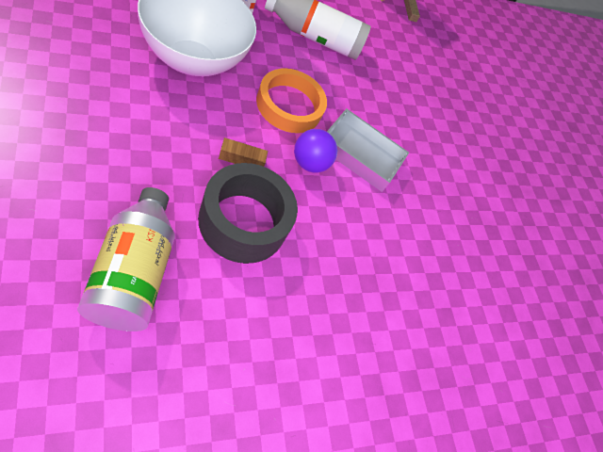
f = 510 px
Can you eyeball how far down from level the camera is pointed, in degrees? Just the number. 55
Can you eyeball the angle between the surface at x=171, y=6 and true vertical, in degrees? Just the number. 31
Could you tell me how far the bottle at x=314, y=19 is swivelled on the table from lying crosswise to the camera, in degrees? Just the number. 15
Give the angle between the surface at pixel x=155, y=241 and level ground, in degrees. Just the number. 33
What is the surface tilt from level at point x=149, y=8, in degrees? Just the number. 67
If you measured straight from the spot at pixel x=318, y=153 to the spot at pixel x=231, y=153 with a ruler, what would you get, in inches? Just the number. 4.3
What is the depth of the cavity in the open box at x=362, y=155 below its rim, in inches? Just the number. 0.8
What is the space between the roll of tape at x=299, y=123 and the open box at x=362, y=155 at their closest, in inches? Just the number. 0.8
